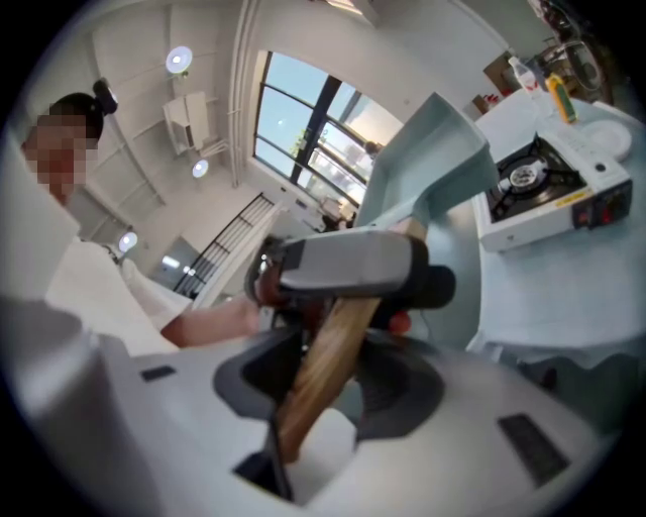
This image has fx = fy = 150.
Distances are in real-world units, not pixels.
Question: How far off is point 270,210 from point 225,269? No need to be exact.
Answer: 282cm

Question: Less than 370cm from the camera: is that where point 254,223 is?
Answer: No

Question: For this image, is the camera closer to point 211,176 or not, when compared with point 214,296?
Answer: No

